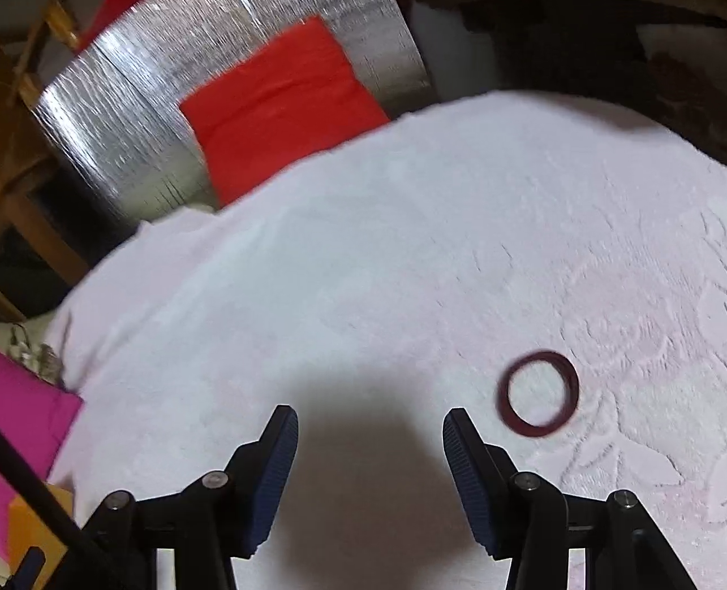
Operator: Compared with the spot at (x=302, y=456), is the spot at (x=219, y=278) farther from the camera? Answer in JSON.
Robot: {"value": true}
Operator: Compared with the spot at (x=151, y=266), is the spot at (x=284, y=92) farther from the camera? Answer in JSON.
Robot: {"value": true}
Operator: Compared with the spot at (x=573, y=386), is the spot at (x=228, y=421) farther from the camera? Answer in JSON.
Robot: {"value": true}
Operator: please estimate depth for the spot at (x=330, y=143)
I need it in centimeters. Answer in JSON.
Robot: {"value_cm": 65.9}
